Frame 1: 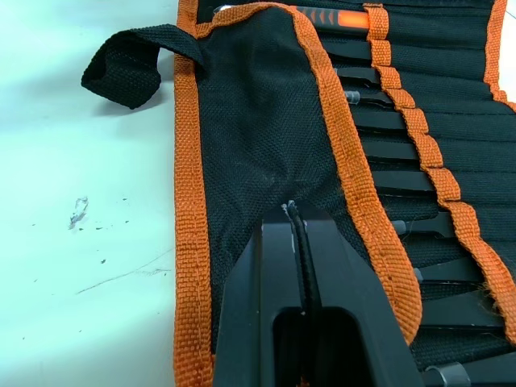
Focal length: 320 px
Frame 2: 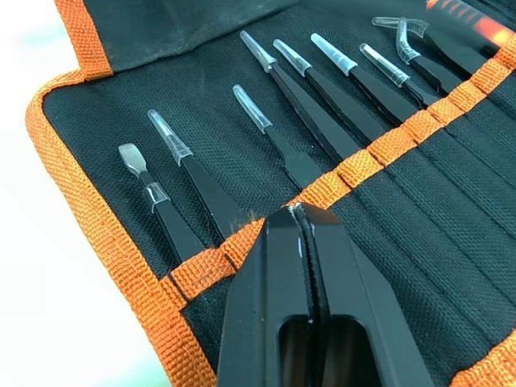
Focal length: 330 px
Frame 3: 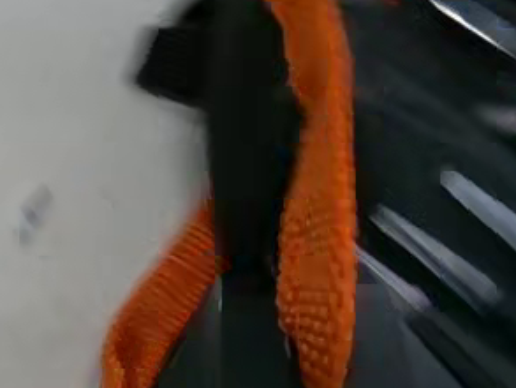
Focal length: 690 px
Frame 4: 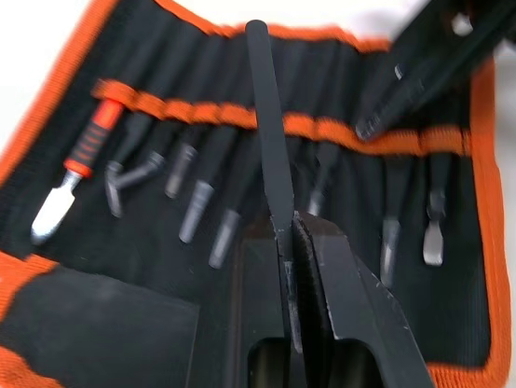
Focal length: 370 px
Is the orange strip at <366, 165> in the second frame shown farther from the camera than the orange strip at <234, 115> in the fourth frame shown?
No.
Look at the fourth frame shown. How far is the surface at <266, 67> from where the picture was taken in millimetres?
111 mm.
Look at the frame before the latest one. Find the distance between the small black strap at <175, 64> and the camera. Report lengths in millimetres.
135 mm.
